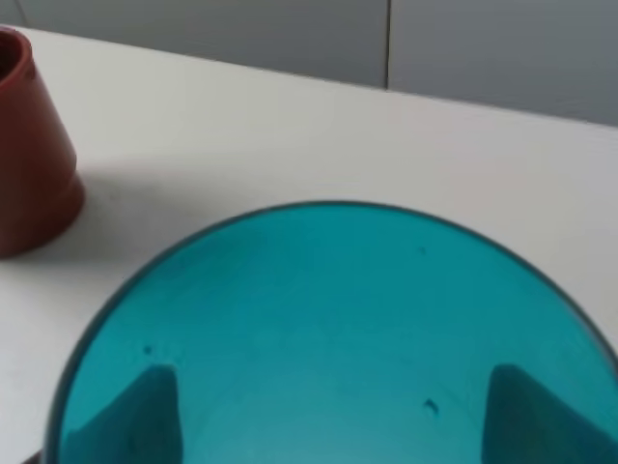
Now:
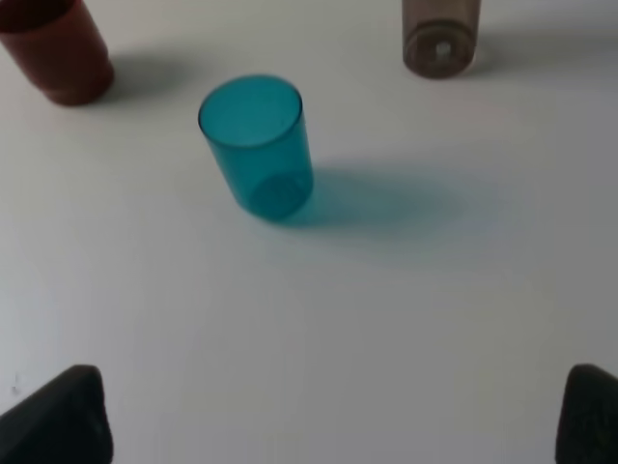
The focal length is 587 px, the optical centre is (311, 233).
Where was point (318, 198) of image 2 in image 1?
out of view
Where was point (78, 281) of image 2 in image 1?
out of view
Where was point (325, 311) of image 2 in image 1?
out of view
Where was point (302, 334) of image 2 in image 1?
out of view
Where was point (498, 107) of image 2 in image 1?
out of view
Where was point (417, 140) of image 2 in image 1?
out of view
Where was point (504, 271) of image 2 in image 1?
out of view
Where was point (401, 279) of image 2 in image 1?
out of view
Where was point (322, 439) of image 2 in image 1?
out of view
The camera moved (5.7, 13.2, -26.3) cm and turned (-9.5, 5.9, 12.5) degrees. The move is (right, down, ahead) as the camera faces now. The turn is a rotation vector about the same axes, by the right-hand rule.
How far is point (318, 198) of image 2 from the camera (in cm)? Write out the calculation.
Same point in image 1: out of view, so can't triangulate
Depth by eye ≈ 43.9 cm
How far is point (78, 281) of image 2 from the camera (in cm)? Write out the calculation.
Same point in image 1: out of view, so can't triangulate
Depth by eye ≈ 42.7 cm
